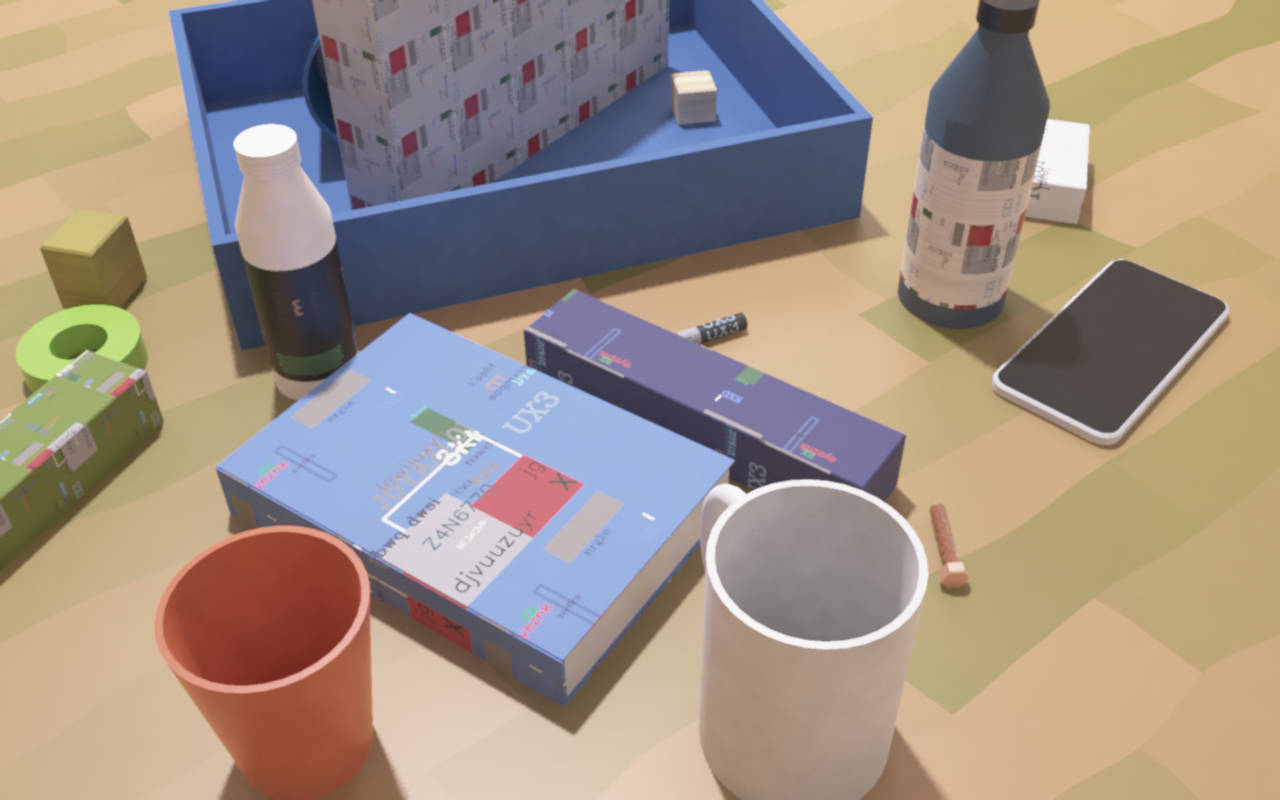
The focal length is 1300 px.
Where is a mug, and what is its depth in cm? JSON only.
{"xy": [807, 590], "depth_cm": 56.0}
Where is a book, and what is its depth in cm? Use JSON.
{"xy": [484, 499], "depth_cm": 62.2}
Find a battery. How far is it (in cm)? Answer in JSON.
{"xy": [716, 329], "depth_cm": 75.5}
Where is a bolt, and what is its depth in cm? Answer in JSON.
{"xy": [947, 550], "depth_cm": 62.9}
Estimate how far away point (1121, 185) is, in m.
0.880
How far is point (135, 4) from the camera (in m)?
1.089
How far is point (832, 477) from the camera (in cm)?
62.9
